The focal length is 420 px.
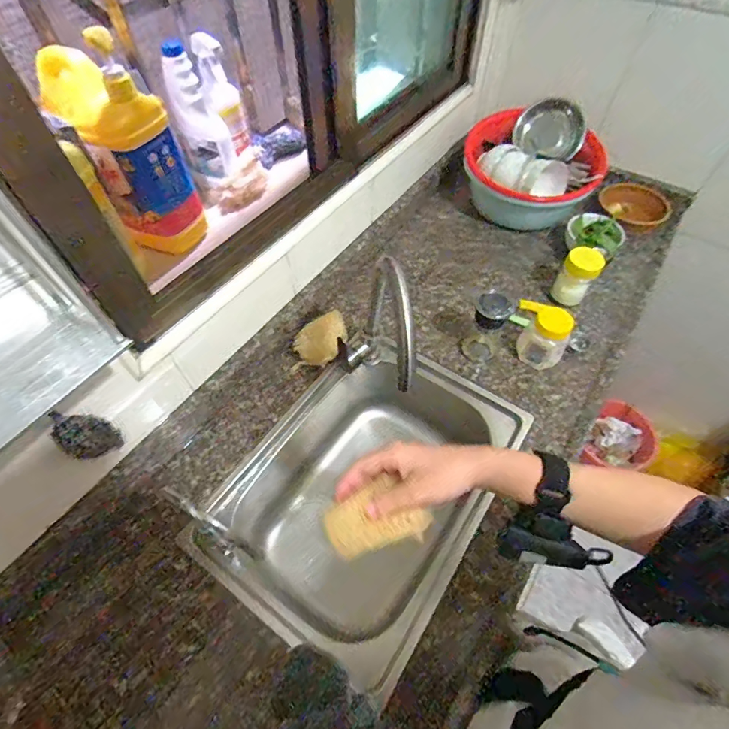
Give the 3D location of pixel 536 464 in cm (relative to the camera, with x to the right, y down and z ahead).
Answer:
(15.4, 8.9, 37.5)

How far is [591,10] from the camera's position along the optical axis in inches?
38.77

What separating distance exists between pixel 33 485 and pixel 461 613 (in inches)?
23.10

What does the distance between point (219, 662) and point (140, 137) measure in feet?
2.212

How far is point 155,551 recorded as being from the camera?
58.0 cm

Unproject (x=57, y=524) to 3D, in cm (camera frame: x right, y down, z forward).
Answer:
(-40.4, 21.1, 55.3)

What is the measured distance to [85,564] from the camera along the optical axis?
1.814 feet

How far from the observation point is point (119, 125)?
521 mm

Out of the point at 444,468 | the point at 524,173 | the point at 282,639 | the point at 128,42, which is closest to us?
the point at 444,468

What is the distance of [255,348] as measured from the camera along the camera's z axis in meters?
0.724

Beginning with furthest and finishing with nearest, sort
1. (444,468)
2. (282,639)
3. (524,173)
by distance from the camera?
1. (524,173)
2. (282,639)
3. (444,468)

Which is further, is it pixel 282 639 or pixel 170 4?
pixel 170 4

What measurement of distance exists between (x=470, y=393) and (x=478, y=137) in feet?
2.078

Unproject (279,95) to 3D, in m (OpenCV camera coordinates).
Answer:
(-0.190, -0.598, 0.935)

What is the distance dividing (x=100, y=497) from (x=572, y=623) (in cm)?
65.7

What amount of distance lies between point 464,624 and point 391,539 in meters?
0.271

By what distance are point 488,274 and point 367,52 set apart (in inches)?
27.95

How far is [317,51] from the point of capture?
61.2 cm

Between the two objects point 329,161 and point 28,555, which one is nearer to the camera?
point 28,555

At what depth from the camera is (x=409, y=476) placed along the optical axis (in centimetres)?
37.6

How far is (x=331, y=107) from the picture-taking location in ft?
2.213

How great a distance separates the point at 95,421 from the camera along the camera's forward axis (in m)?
0.485

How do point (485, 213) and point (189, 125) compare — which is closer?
point (189, 125)
